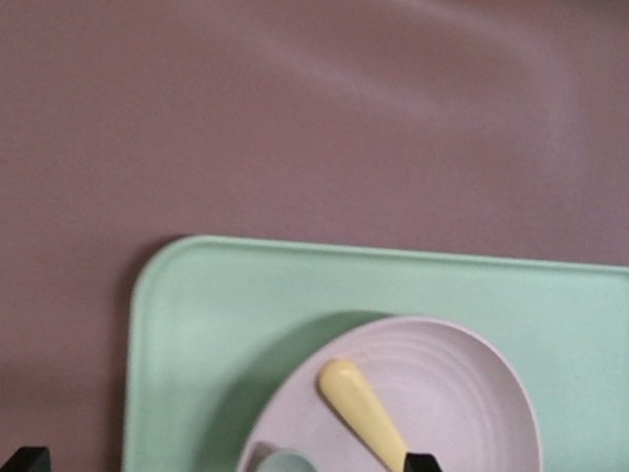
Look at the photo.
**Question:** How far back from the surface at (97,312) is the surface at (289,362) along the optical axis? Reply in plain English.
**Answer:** The gap is 4.1 centimetres.

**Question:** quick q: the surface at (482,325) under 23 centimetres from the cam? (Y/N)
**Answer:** N

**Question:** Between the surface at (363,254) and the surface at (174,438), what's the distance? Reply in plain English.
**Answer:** The distance is about 13.7 centimetres.

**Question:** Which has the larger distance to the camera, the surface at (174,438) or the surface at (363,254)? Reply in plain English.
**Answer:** The surface at (363,254) lies farther out.

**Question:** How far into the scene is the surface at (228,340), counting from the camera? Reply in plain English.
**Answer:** 28.9 centimetres or so.

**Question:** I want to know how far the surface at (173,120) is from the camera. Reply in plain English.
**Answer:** Maybe 28.1 centimetres.

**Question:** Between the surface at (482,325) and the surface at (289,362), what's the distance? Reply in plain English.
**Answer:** The distance is about 12.9 centimetres.

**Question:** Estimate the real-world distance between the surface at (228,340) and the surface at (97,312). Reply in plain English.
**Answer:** They're about 6.4 centimetres apart.

